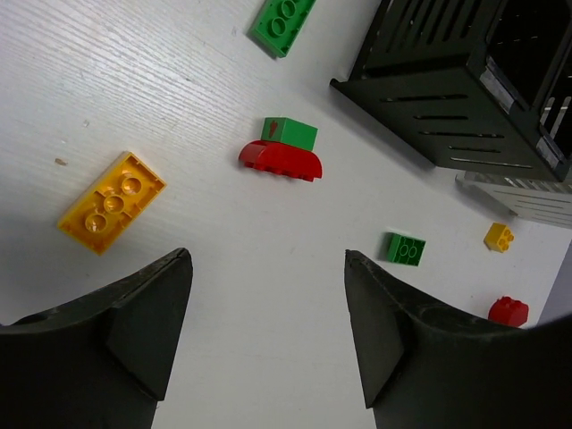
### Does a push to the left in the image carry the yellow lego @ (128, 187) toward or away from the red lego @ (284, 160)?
Away from

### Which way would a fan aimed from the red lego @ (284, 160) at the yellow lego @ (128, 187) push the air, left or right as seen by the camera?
Left

